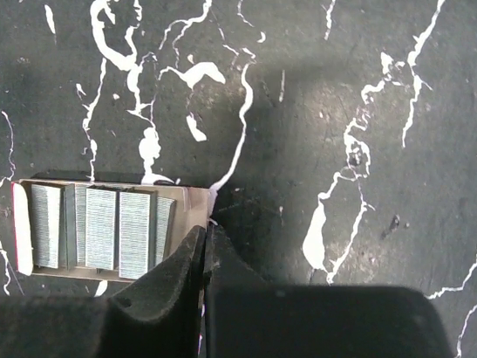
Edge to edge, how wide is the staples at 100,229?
around 12 mm
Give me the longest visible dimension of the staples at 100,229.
around 32 mm
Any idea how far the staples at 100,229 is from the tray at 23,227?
around 32 mm
